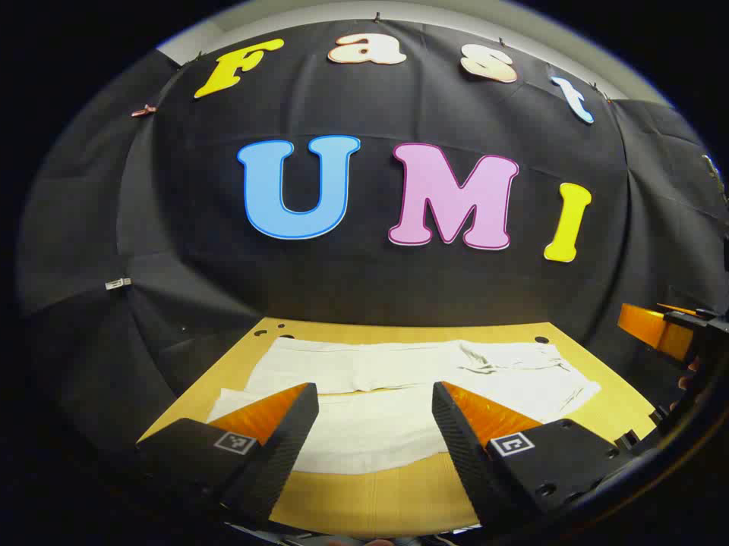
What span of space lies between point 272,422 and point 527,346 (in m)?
0.772

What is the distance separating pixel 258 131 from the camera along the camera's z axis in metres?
0.506

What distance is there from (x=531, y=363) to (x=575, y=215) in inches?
21.81

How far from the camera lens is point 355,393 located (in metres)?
0.458

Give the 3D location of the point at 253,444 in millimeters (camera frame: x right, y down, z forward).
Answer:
(-46, 77, 66)

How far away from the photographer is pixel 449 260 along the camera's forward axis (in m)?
0.646

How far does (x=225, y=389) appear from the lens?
419 millimetres

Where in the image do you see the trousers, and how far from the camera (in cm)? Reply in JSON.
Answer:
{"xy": [415, 395], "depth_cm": 44.9}

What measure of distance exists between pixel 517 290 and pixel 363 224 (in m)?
0.548

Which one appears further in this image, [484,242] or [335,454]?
[484,242]

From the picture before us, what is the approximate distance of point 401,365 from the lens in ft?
1.850

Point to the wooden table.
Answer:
[377,500]

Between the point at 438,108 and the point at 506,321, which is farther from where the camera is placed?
the point at 506,321

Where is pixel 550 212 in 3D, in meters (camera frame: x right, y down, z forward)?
(0.561, -0.214, 0.557)

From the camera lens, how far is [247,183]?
0.568 m

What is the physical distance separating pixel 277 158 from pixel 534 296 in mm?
933

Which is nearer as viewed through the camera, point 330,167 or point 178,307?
point 330,167

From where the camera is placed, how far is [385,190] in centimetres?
57.3

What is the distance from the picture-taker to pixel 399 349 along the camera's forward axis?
2.086 ft
